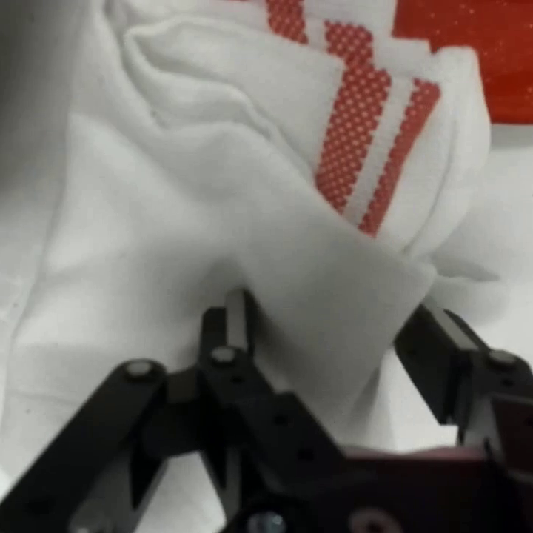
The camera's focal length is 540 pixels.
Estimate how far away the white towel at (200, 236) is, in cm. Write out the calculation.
True size ≈ 10.2 cm
Edge pixels: (59, 209), (431, 282)
Apparent size = √((431 − 59)² + (282 − 209)²) = 379 px
Depth = focal length × true size / apparent size = 540 × 10.2 / 379 = 14.5 cm
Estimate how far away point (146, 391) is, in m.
0.109
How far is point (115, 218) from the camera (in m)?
0.149
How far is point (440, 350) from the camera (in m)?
0.142
